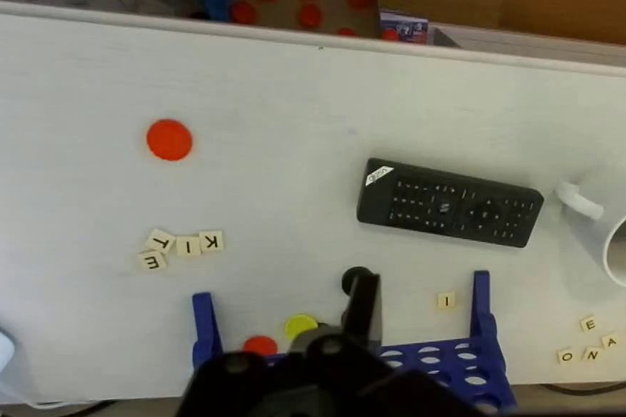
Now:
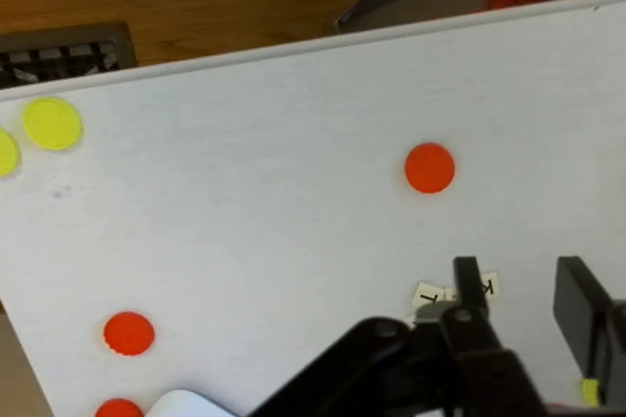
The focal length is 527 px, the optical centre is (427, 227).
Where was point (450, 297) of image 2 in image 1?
[180, 244]
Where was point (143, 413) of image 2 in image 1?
out of view
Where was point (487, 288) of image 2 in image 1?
[212, 243]
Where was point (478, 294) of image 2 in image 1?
on the gripper
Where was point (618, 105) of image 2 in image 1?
[330, 125]
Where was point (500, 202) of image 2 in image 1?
[229, 178]
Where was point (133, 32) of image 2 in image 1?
out of view
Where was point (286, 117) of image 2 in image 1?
[35, 70]
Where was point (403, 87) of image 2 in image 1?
[150, 71]
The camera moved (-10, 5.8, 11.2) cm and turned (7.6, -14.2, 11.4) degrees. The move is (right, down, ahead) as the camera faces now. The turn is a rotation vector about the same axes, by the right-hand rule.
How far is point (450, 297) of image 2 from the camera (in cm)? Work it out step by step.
In image 1: (180, 244)
Lens distortion: small
Corrected for the turn = (180, 244) rotated by (-7.6, 14.2, -11.4) degrees = (336, 344)
Parallax in x = 336 - 450 = -114 px
Pixels from centre = 336 - 427 = -91 px
Depth = (focal length * move right - pixels from centre * move ahead) / parallax = (527 * (-10) - (-91) * 11.2) / (-114) = (-5270 - (-1019.2)) / (-114) = -4250.8 / (-114) = 37.3 cm
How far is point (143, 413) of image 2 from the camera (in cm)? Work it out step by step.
In image 1: out of view, so can't triangulate
Depth by eye ~ 39.9 cm
